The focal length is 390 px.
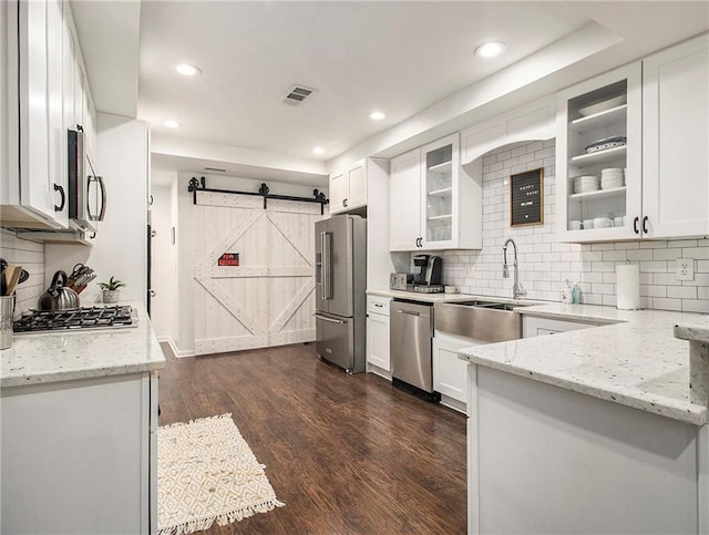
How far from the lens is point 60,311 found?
2.15m

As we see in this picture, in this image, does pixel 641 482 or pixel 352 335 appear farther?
pixel 352 335

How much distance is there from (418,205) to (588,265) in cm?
169

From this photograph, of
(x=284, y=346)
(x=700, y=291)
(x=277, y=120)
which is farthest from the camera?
(x=284, y=346)

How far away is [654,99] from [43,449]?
10.3 ft

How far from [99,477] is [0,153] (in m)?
0.95

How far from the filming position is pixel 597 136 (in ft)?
8.39

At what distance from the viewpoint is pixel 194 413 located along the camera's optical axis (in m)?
3.17

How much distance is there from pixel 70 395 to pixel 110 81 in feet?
7.06

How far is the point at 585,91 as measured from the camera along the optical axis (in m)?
2.51

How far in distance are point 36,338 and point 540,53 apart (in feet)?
10.4

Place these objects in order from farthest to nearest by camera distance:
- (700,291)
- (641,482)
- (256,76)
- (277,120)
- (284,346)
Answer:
(284,346) > (277,120) > (256,76) > (700,291) > (641,482)

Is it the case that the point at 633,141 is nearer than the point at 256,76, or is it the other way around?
the point at 633,141

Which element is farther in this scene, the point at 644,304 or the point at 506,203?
the point at 506,203

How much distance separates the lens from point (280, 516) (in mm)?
1877

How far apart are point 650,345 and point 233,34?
8.84ft

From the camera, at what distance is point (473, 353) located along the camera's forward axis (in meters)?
1.24

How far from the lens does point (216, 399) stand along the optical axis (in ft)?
11.5

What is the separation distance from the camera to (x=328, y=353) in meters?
4.68

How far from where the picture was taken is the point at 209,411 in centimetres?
321

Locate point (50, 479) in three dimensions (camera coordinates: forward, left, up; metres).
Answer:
(1.09, 0.86, -0.60)

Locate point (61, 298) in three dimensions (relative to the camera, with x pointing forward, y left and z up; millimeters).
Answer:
(2297, 1735, -184)

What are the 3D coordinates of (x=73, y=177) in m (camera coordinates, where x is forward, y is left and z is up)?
(1.60, 1.16, 0.37)
